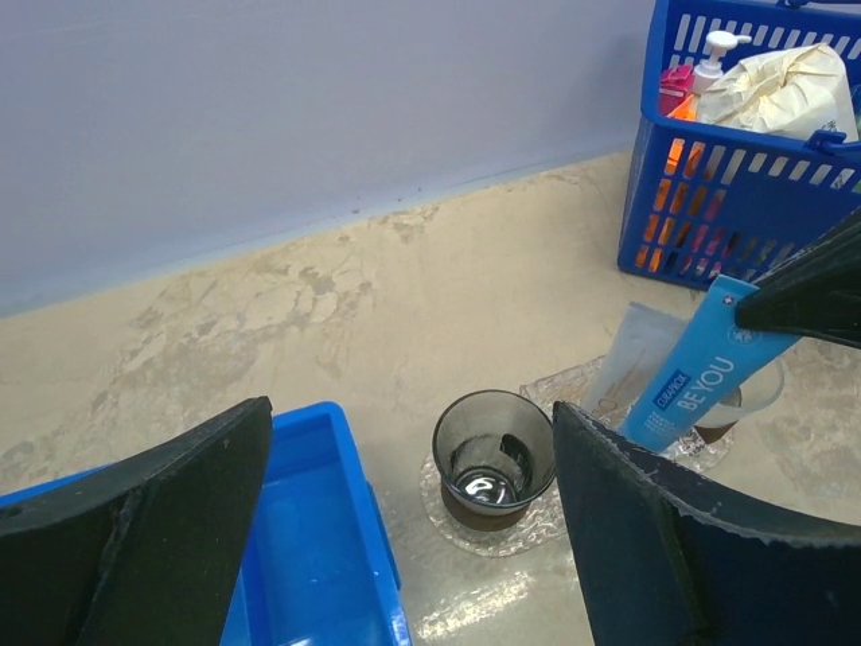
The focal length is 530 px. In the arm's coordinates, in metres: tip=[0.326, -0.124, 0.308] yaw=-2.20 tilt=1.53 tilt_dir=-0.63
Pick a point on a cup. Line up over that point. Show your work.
Cup: at (491, 436)
Going straight down, the gripper lands at: (430, 622)
Gap right in the picture ~ 0.047 m
Gap up in the picture ~ 0.109 m
Picture right, in the arm's axes = (cos(yaw), sin(yaw)) = (cos(-2.20), sin(-2.20)) = (-0.589, -0.808)
Picture up, in the arm's axes = (-sin(yaw), cos(yaw)) = (0.808, -0.589)
Move = gap right * picture right + gap up * picture up = 0.047 * (-0.589, -0.808) + 0.109 * (0.808, -0.589) = (0.060, -0.102) m
New position = tip + move = (0.326, -0.124) + (0.060, -0.102) = (0.386, -0.226) m
Length of the move = sqrt(0.060**2 + (-0.102)**2) = 0.118 m
Lined up to begin with (within 0.02 m)? 0.118 >= 0.02, so no
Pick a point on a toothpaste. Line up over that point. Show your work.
Toothpaste: at (716, 355)
Going straight down, the gripper lands at: (430, 622)
Gap right in the picture ~ 0.136 m
Gap up in the picture ~ 0.066 m
Picture right, in the arm's axes = (cos(yaw), sin(yaw)) = (cos(-2.20), sin(-2.20)) = (-0.589, -0.808)
Picture up, in the arm's axes = (-sin(yaw), cos(yaw)) = (0.808, -0.589)
Move = gap right * picture right + gap up * picture up = 0.136 * (-0.589, -0.808) + 0.066 * (0.808, -0.589) = (-0.027, -0.149) m
New position = tip + move = (0.326, -0.124) + (-0.027, -0.149) = (0.299, -0.273) m
Length of the move = sqrt((-0.027)**2 + (-0.149)**2) = 0.151 m
Lined up to begin with (within 0.02 m)? 0.151 >= 0.02, so no
